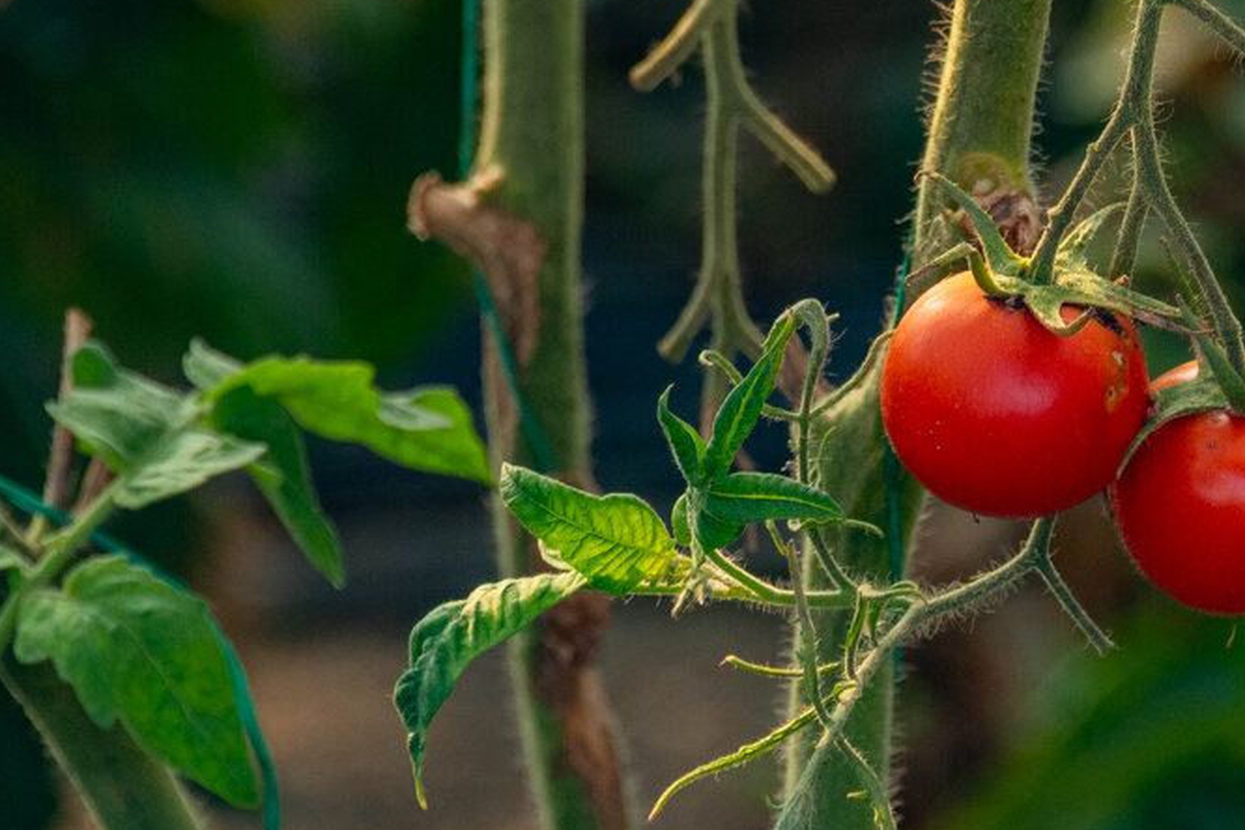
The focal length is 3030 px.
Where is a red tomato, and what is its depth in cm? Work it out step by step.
Location: (1008, 400)
Opposite edges: (883, 374), (1139, 430)
Apparent size = sqrt((1139 - 883)**2 + (430 - 374)**2) = 262 px
Real size ~ 3.5 cm
Depth = focal length * real size / apparent size = 3030 * 3.5 / 262 = 40.5 cm
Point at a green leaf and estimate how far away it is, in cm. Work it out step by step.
Location: (356, 410)
Opposite edges: (189, 357), (486, 449)
Apparent size = sqrt((486 - 189)**2 + (449 - 357)**2) = 311 px
Real size ~ 4.9 cm
Depth = focal length * real size / apparent size = 3030 * 4.9 / 311 = 47.7 cm
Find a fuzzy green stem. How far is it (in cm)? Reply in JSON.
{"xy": [8, 625], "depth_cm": 44.4}
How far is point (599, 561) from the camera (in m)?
0.395
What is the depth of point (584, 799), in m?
0.509
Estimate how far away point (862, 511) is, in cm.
44.5
